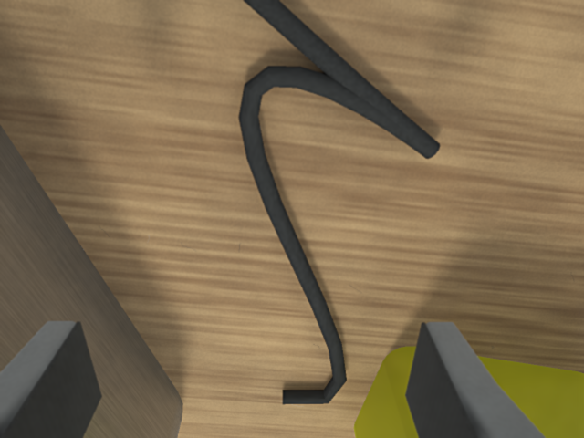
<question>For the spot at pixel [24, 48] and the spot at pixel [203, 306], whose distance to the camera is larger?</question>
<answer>The spot at pixel [203, 306].</answer>
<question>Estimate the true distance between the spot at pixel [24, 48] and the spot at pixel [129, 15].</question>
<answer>3.5 centimetres.</answer>
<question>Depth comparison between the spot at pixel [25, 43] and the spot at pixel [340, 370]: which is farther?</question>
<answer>The spot at pixel [340, 370].</answer>
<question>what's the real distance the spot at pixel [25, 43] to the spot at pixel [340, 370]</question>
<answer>17.2 centimetres.</answer>
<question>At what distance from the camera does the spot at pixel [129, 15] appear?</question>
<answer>12.0 centimetres.</answer>
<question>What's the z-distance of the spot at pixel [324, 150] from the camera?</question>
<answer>14.1 centimetres.</answer>
